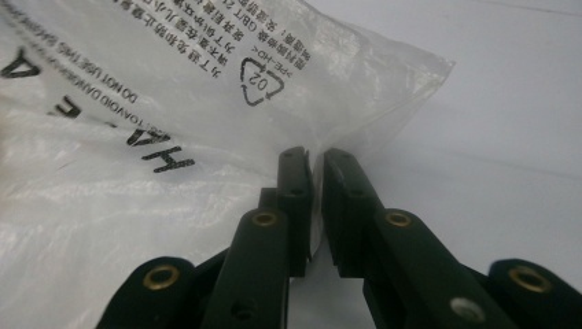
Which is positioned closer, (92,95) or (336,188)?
(336,188)

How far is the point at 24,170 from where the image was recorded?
13.0 cm

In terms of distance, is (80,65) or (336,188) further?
(80,65)

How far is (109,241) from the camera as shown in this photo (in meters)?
0.117

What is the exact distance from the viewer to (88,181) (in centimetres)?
13.3

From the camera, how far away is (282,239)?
0.064 metres

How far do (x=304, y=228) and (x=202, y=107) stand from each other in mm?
87

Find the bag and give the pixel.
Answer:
(137, 137)

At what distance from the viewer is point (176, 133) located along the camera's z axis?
0.466 ft

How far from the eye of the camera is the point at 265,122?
0.442 ft

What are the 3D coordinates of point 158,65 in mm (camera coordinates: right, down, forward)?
(-60, -45, 134)

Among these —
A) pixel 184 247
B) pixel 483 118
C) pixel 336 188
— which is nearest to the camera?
pixel 336 188

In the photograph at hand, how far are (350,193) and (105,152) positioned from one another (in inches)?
4.75

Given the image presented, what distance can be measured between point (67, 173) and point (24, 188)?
0.65 inches

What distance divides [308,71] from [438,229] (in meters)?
0.098

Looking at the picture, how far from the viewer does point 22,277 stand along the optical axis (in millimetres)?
106

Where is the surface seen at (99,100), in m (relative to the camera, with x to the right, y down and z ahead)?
(-0.087, -0.029, 0.135)

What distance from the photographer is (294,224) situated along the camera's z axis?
79 millimetres
